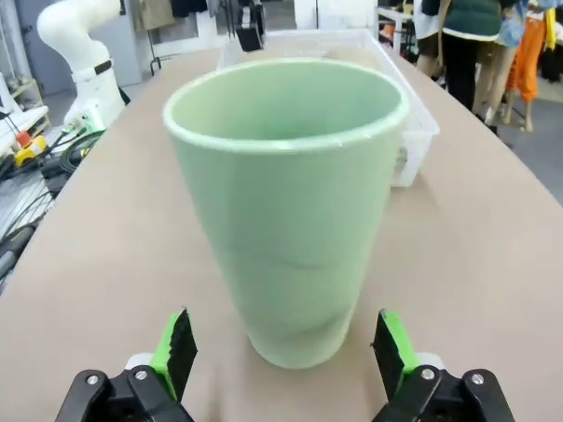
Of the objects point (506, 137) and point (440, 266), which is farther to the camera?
point (506, 137)

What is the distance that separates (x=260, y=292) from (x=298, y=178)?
2.36 inches

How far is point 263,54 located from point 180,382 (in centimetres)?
46.5

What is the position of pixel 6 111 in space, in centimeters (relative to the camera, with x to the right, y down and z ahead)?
(-75.0, -27.9, 67.7)

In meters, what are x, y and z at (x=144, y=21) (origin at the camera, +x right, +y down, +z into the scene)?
(-1.502, -2.079, 3.090)

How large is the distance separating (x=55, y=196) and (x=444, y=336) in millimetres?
731

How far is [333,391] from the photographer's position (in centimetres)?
17.8

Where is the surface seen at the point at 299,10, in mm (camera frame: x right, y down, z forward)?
(192, -2160, 3203)

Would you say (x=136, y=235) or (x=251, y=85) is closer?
(x=251, y=85)

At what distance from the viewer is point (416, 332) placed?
0.203 metres

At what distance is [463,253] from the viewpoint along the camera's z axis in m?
0.251

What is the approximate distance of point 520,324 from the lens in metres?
0.193

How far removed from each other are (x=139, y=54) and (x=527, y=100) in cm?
381.9

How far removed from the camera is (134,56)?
3196 mm

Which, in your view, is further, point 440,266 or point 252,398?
point 440,266

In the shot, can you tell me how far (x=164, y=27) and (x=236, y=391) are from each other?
13.305 ft

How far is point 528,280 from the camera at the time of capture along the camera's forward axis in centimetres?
22.1

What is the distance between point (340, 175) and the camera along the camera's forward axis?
0.090 metres

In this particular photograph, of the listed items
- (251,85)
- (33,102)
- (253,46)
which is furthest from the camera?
(33,102)

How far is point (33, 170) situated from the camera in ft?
2.343

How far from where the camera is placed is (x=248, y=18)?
15.48 inches

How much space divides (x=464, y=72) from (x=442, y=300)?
1847mm

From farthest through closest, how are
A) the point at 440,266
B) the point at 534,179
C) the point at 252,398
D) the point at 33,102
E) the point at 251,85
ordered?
the point at 33,102 > the point at 534,179 > the point at 440,266 > the point at 252,398 > the point at 251,85
